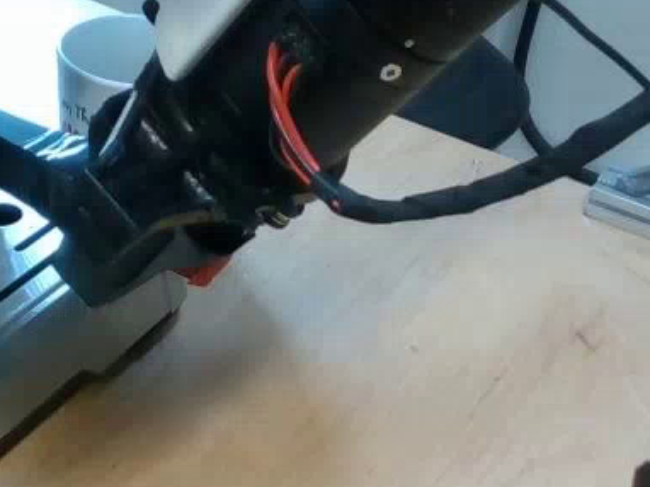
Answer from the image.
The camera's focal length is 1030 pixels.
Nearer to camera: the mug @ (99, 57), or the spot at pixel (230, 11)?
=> the spot at pixel (230, 11)
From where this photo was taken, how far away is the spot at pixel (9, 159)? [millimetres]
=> 332 millimetres
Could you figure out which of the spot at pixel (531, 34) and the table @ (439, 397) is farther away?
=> the spot at pixel (531, 34)
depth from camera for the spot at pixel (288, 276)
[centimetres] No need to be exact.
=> 56 centimetres
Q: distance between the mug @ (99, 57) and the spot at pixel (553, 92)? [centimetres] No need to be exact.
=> 105 centimetres
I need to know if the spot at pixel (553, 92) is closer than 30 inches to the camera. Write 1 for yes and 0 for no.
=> 0
